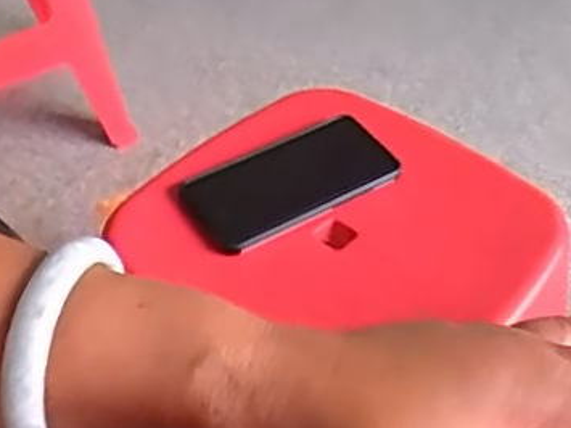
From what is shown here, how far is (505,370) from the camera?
0.27m

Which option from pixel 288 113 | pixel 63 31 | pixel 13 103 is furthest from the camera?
pixel 13 103

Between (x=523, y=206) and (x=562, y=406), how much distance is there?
1.336 feet

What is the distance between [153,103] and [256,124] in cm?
90.8

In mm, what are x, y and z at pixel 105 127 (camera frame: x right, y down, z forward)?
(-287, -137, 1439)

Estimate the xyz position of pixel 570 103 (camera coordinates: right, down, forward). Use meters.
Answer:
(0.477, -0.185, 1.507)

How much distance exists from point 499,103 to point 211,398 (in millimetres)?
1391

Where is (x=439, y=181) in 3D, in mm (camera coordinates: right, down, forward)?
(117, -25, 685)

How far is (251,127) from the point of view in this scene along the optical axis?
717mm

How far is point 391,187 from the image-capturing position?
0.69 m

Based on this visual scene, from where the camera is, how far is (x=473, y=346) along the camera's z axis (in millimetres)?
278

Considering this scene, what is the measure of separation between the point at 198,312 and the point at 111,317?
26 mm

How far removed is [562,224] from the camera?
647 mm

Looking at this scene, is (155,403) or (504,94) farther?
(504,94)

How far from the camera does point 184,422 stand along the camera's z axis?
0.27 meters

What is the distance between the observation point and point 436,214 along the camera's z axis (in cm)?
68.1

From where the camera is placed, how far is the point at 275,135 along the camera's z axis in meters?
0.72

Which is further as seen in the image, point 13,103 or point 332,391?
point 13,103

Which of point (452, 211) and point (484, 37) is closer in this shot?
point (452, 211)

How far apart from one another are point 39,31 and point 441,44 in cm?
74.7

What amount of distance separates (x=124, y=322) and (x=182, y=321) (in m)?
0.02

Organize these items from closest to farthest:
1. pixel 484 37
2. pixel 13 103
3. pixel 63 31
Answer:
1. pixel 63 31
2. pixel 13 103
3. pixel 484 37

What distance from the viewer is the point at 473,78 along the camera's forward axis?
1602 mm
